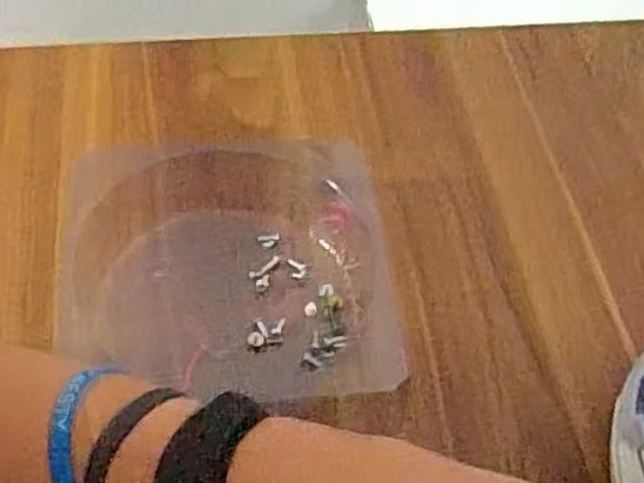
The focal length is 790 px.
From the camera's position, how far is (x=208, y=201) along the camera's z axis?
46.8 cm

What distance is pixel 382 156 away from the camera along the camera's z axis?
0.52 m

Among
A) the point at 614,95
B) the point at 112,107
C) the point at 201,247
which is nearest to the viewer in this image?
the point at 201,247

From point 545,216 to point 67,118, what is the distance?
0.32 m

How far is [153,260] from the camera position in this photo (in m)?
0.45

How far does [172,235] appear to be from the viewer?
456 mm

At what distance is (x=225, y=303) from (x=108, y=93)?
0.601 ft

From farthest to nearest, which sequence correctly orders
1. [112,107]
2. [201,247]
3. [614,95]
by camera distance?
[614,95], [112,107], [201,247]

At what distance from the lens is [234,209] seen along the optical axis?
47.1cm

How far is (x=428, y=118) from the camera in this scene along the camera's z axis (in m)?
0.54

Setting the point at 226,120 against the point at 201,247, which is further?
the point at 226,120

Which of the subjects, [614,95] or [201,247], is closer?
[201,247]

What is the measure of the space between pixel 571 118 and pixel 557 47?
0.188 feet

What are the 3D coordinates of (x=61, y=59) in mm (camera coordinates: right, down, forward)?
(-176, -123, 536)

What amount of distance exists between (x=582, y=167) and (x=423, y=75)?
12.5 centimetres

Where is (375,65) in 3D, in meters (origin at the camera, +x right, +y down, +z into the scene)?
(0.037, -0.122, 0.557)

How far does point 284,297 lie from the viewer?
437 millimetres

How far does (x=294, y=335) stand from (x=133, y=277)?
3.83 inches

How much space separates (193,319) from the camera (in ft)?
1.40

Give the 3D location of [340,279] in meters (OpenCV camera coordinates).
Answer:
(0.010, 0.021, 0.448)

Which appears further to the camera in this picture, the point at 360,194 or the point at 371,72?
the point at 371,72

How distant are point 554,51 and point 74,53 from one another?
338mm

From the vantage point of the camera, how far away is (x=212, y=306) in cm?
43.3
